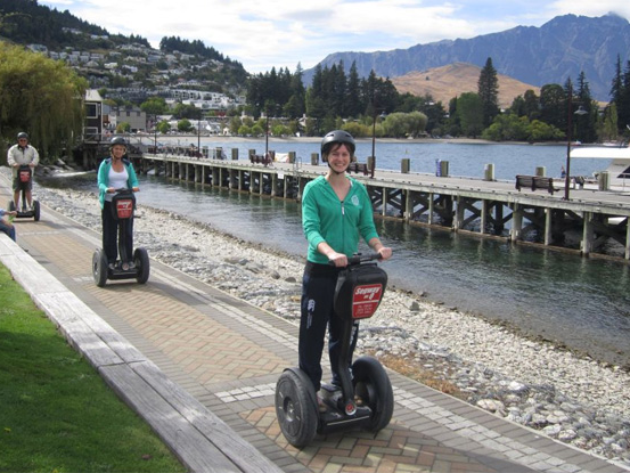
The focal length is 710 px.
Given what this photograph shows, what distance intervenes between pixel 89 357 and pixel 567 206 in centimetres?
2191

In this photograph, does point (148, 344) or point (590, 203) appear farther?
point (590, 203)

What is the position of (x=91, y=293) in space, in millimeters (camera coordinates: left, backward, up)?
(3171, -10110, -809)

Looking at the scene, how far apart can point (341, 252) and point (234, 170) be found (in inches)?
1925

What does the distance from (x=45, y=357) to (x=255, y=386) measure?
1839 millimetres

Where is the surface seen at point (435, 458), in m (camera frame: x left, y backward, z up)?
(-0.84, -4.99, -1.55)

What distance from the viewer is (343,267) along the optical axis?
4.78 metres

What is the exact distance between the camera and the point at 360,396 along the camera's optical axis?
542cm

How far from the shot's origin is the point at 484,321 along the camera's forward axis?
1504 centimetres

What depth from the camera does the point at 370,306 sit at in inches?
191

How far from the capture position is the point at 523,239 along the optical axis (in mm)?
27840

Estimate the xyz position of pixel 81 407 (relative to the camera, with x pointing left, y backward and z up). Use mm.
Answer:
(1661, -5062, -1215)

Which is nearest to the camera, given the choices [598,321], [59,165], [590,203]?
[598,321]

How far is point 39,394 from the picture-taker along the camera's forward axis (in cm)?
514

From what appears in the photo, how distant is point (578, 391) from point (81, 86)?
173 feet

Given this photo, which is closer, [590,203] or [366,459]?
[366,459]

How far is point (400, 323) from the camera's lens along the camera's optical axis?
13.4 metres

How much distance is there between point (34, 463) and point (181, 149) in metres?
66.2

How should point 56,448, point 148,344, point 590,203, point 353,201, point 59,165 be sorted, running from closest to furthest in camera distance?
point 56,448, point 353,201, point 148,344, point 590,203, point 59,165

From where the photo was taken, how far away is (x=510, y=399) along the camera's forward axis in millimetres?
7229

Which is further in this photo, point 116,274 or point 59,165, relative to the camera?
point 59,165

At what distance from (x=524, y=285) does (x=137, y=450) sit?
16.7m

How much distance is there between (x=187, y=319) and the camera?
8.75 metres
